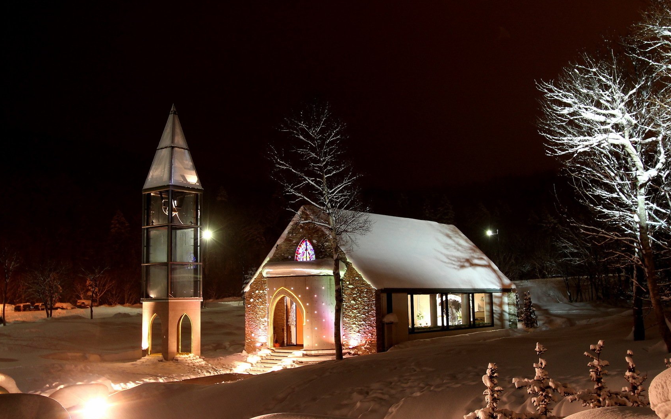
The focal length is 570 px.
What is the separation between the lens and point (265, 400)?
10.8 metres

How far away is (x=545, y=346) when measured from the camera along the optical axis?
13501 mm

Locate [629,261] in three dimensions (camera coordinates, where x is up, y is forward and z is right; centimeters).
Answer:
(-124, 1386, 698)

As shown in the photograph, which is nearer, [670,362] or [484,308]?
[670,362]

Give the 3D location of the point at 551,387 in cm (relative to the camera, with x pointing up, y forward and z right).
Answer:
(-185, 602, 224)

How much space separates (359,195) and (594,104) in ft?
35.8

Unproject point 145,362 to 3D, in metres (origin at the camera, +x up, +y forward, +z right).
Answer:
(-5.21, 19.35, -6.46)

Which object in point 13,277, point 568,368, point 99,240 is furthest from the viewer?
point 99,240

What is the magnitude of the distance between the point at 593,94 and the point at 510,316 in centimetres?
1473

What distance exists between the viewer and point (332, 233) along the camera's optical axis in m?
18.9

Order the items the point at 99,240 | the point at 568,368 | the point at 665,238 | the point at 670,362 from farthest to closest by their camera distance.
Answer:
the point at 99,240
the point at 665,238
the point at 568,368
the point at 670,362

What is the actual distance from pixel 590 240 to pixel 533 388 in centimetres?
3075

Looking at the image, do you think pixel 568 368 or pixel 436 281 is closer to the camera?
pixel 568 368

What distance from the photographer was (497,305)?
25.2 metres

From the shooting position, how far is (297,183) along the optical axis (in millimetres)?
19244

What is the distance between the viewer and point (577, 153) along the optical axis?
43.2ft

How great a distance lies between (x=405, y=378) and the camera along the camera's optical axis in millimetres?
10988

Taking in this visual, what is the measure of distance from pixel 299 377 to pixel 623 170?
8815 mm

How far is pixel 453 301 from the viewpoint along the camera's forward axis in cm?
2515

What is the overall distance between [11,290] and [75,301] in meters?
5.38

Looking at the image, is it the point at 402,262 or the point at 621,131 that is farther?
the point at 402,262

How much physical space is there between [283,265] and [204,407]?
10193mm

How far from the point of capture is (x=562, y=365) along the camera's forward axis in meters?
10.6
